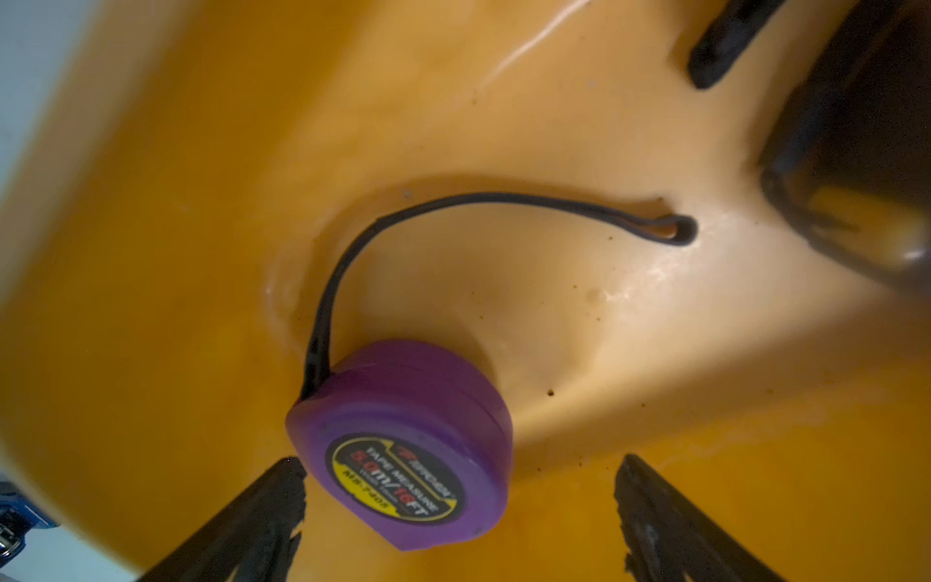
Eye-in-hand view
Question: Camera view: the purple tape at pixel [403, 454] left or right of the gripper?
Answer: left

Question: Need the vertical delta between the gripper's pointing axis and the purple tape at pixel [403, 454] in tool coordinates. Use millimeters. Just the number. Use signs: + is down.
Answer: -6

